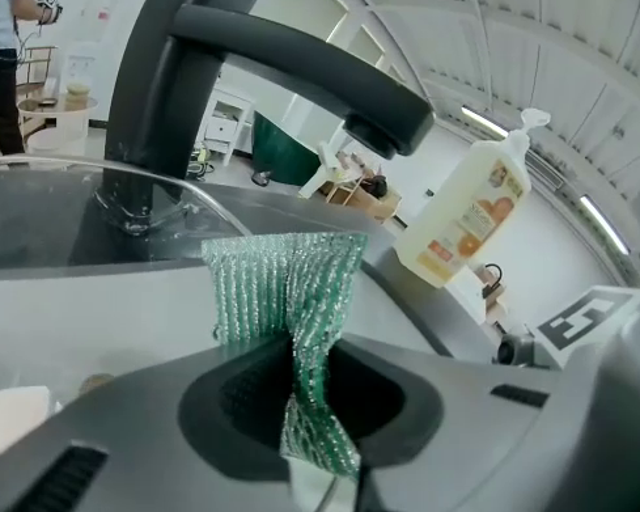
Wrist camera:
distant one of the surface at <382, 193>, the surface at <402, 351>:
The surface at <382, 193>
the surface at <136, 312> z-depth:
8.1 cm
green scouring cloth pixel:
<275, 286>
